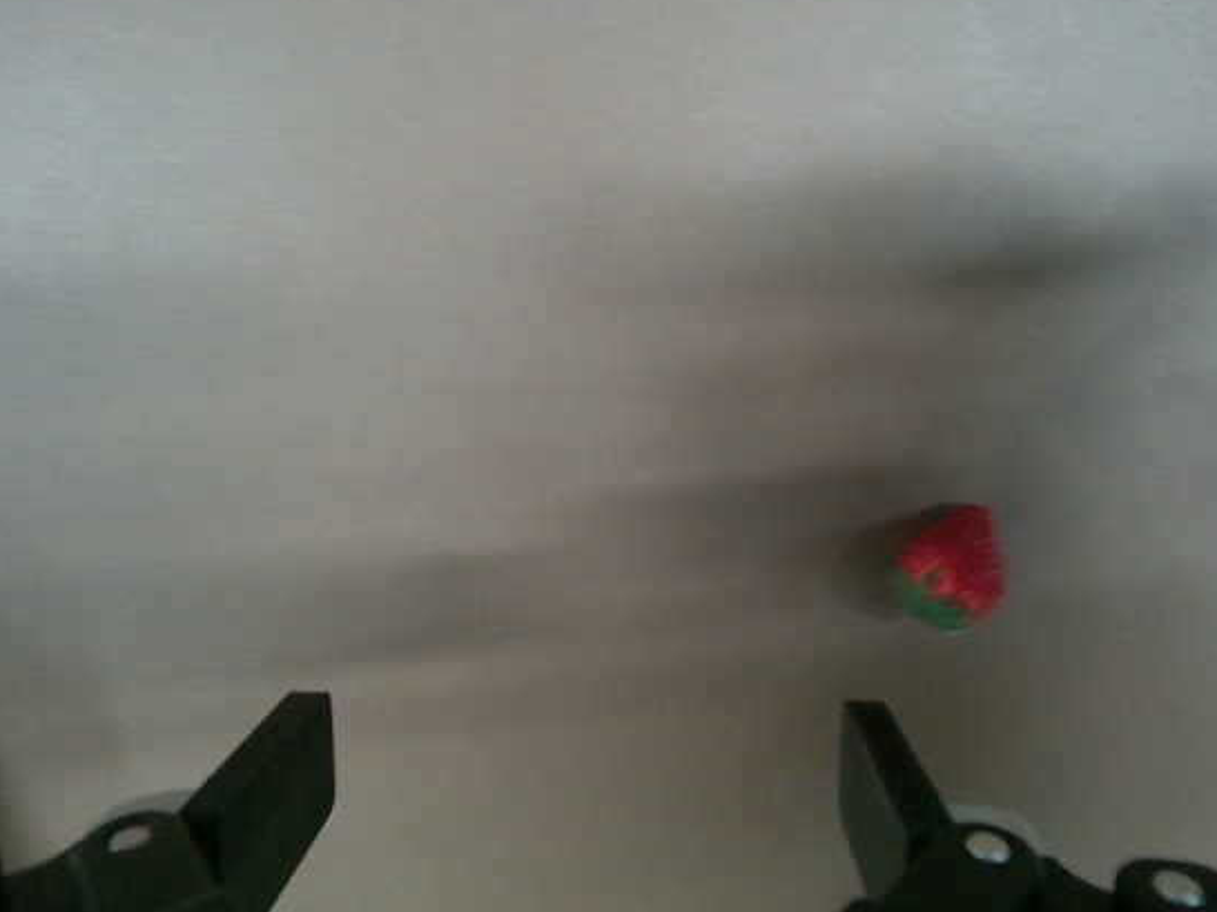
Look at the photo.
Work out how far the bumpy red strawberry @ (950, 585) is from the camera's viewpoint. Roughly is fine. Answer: 24 cm
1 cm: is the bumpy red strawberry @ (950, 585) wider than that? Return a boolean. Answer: true
